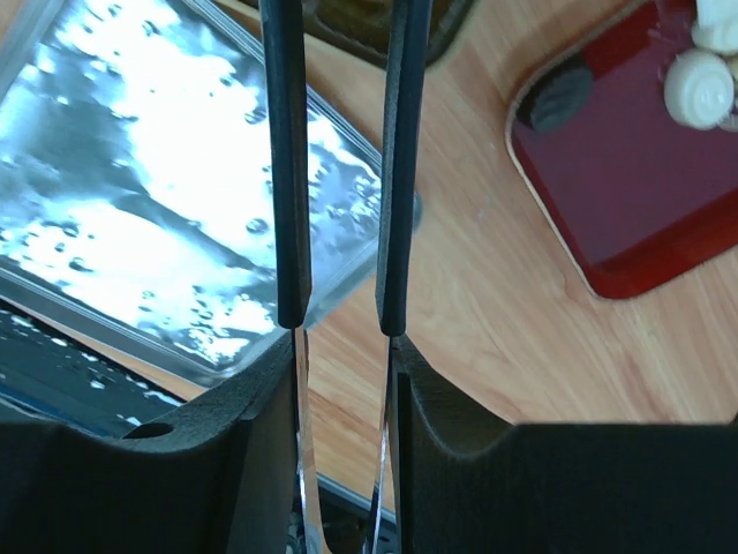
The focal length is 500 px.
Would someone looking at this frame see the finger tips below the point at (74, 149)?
Yes
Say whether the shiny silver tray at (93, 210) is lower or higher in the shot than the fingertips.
Higher
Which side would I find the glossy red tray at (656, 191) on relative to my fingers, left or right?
Right
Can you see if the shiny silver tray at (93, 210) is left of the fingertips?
Yes
